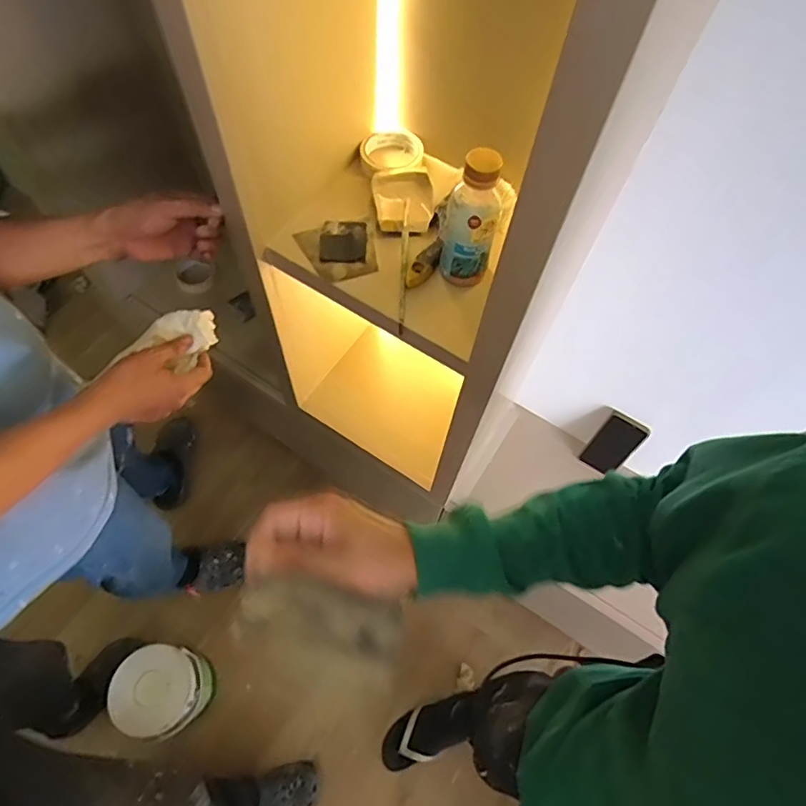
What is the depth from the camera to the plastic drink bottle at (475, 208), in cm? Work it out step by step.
Edges: (490, 148), (453, 285)
Physical size parallel to the image plane ≈ 16.7 cm
Size in pixels = √((490 - 453)² + (285 - 148)²) = 142 px
Focal length ≈ 530 px
Distance from the camera = focal length · physical size / size in pixels = 530 · 16.7 / 142 = 62.3 cm
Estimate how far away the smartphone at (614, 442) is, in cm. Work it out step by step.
Edges: (633, 419), (594, 469)
Physical size parallel to the image plane ≈ 12.7 cm
Size in pixels = √((633 - 594)² + (469 - 419)²) = 63 px
Distance from the camera = focal length · physical size / size in pixels = 530 · 12.7 / 63 = 106.8 cm
